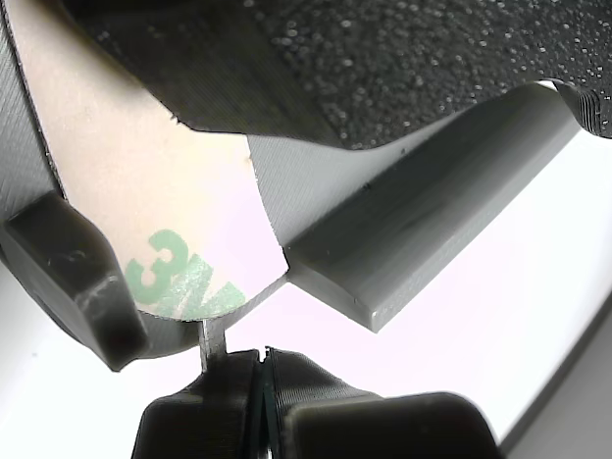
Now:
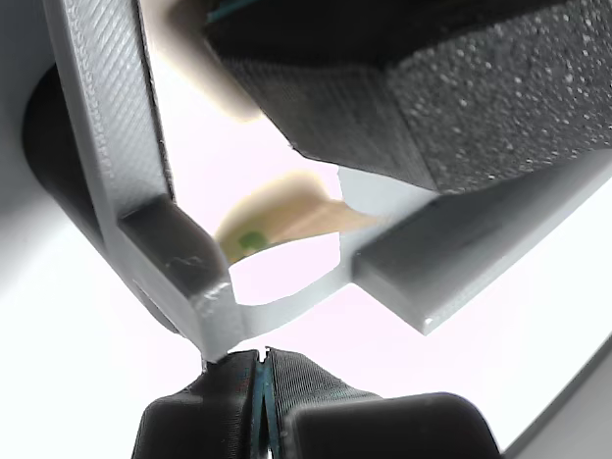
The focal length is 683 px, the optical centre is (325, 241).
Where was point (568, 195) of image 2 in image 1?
[520, 165]
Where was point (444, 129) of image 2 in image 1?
[331, 62]
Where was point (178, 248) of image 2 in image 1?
[58, 244]
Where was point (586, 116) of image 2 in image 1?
[508, 34]
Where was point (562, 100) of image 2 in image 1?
[472, 13]
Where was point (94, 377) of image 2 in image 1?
[42, 410]
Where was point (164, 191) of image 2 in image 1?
[52, 188]
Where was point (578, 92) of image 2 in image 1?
[490, 2]
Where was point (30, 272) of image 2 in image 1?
out of view
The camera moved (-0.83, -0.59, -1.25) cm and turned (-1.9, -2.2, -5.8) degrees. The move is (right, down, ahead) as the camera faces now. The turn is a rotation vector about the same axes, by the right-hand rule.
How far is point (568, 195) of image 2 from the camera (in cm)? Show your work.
Match in image 1: (520, 165)
Lens distortion: too large to triangulate
Depth by eye: about 15.3 cm
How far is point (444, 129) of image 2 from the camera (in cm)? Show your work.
Match in image 1: (331, 62)
Lens distortion: too large to triangulate
Depth by eye: about 7.1 cm
